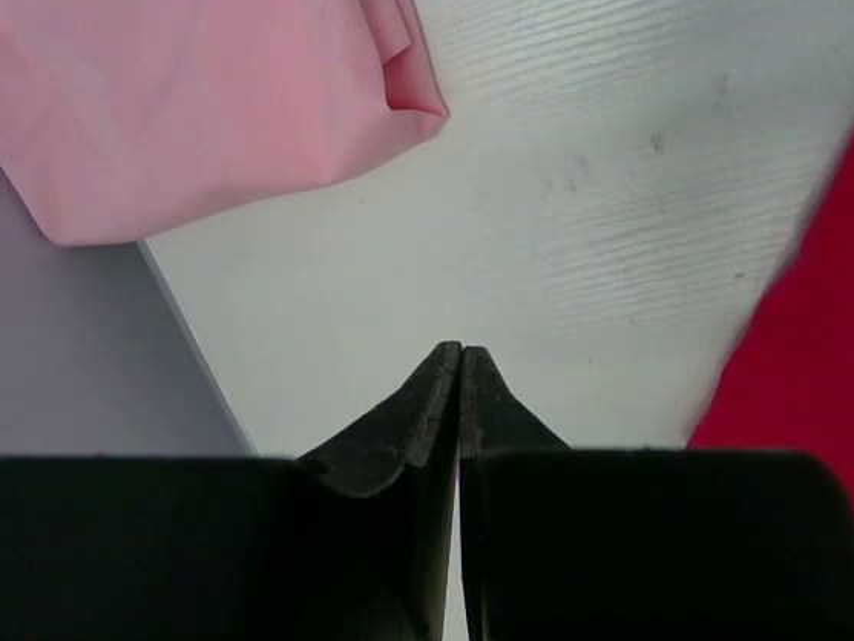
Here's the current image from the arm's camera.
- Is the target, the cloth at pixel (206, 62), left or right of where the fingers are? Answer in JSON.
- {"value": "left"}
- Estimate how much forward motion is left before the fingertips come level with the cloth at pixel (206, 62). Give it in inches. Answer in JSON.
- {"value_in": 5.9}
